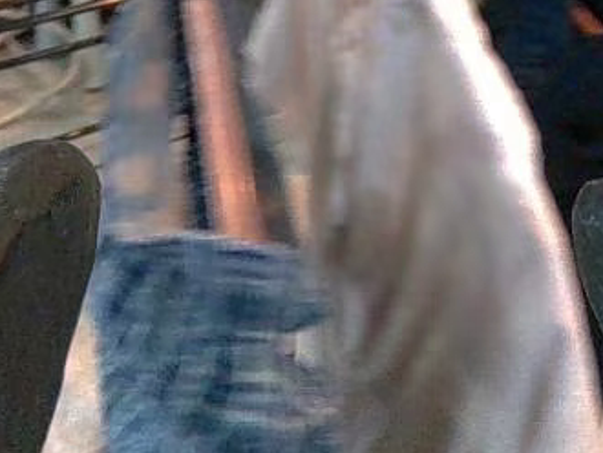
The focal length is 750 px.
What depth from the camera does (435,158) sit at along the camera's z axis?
1.118ft

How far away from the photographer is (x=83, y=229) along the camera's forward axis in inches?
3.62

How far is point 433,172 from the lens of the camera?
34.5 centimetres

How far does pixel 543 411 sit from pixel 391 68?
164 millimetres

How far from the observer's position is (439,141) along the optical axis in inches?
13.19

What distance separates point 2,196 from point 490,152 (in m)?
0.257

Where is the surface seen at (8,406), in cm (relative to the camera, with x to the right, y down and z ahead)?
(-2.8, 1.7, 7.3)

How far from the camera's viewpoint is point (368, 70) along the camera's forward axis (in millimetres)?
360

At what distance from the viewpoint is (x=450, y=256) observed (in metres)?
0.350

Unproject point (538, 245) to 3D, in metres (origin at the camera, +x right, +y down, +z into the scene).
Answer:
(0.095, 0.007, 0.302)

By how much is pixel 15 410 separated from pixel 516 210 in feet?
0.853

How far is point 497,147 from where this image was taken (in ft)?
0.999

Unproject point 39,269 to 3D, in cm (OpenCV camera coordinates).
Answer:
(-2.7, 0.4, 7.8)

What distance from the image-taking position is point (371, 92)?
363 mm

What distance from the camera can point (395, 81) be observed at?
0.347m
